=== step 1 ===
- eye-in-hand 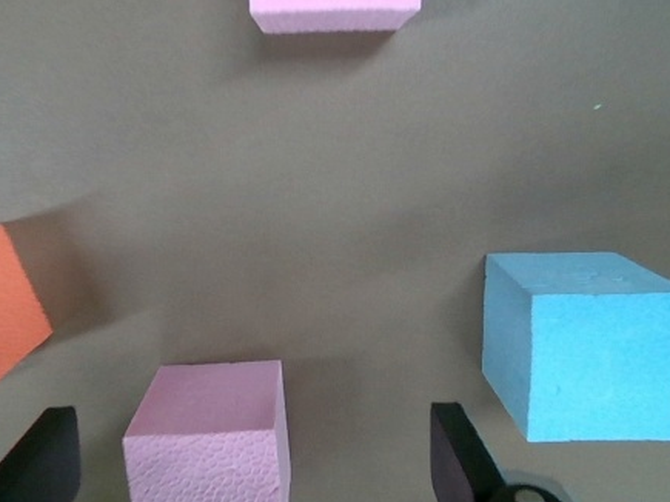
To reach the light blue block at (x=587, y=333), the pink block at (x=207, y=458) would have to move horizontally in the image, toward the right.
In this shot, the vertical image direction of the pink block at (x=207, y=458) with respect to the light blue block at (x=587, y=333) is down.
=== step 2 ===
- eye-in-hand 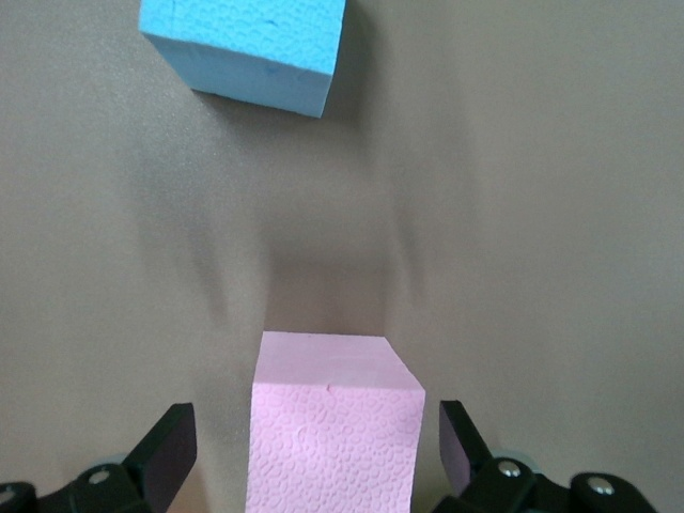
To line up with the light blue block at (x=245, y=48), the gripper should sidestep left.
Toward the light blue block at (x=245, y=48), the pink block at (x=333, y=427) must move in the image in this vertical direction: up.
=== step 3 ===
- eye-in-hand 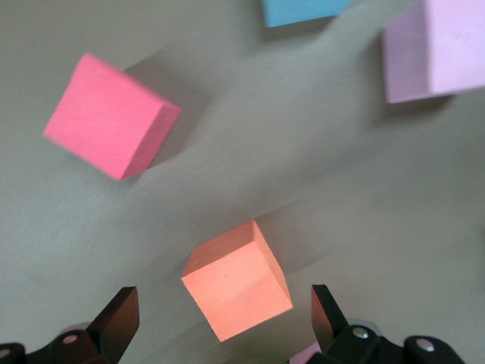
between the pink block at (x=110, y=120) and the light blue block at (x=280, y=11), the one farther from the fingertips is the light blue block.
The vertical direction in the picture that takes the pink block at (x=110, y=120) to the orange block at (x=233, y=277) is down.
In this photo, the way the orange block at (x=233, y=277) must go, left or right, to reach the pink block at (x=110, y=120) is left.
